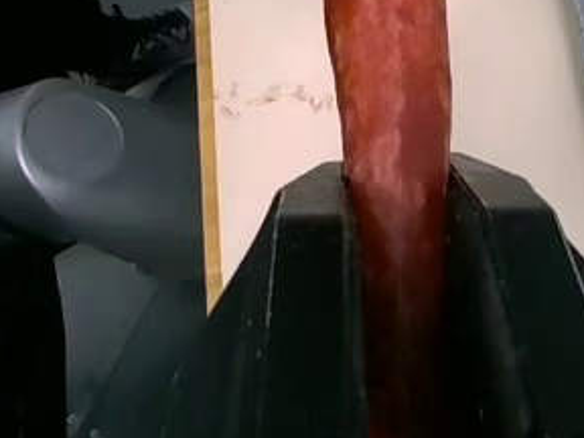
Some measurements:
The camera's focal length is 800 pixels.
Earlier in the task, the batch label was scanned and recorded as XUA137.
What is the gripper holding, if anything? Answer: A long reddish sausage-like object
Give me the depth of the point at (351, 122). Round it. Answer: That's 9 centimeters.
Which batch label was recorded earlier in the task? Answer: XUA137
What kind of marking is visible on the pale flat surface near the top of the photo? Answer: A faint, uneven line of dark smudges
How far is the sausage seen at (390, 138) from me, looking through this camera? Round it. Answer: Approximately 9 centimeters.
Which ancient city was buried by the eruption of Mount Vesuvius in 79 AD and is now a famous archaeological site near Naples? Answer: The city was Pompeii.
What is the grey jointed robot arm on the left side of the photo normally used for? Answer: Moving and positioning things automatically
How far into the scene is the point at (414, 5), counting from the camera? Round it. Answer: 9 centimeters from the camera.
